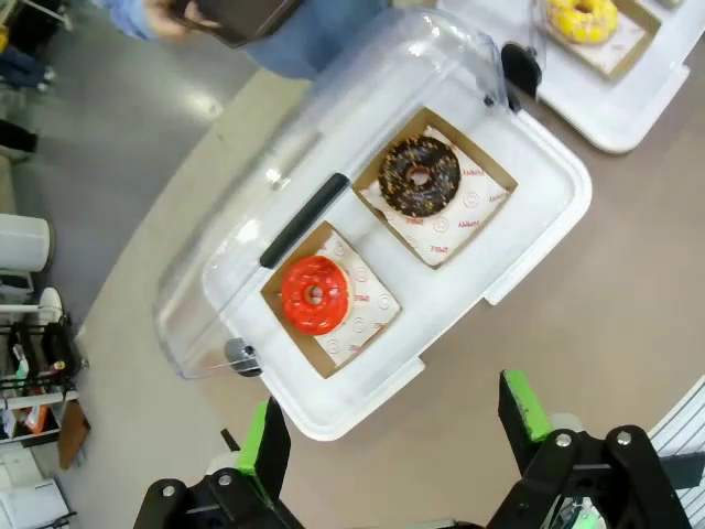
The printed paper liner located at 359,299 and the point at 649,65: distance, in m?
Looks like 0.474 meters.

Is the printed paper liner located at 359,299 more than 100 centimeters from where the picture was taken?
no

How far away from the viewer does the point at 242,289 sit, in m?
Depth: 0.537 meters.

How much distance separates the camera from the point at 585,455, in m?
About 0.084 meters from the camera.

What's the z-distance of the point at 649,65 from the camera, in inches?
The camera is 13.5 inches from the point at 649,65.

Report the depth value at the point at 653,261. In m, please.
Somewhere near 0.358 meters.

